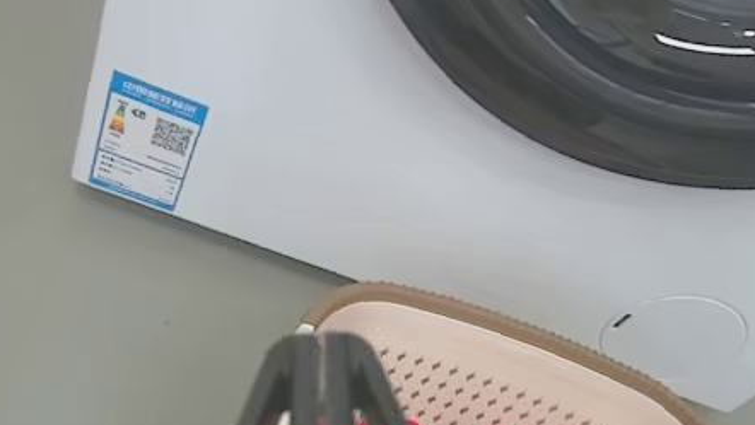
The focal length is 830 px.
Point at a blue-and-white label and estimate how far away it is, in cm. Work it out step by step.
Location: (151, 120)
Endpoints: (100, 127), (189, 157)
Size in pixels = √((189 − 100)² + (157 − 127)²) = 94 px
Physical size ≈ 6.8 cm
Distance = focal length × physical size / size in pixels = 830 × 6.8 / 94 = 60.0 cm
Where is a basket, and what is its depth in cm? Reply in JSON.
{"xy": [484, 376], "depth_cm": 56.5}
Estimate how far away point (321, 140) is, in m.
0.585
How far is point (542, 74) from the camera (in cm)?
49.8
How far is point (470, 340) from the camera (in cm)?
54.3
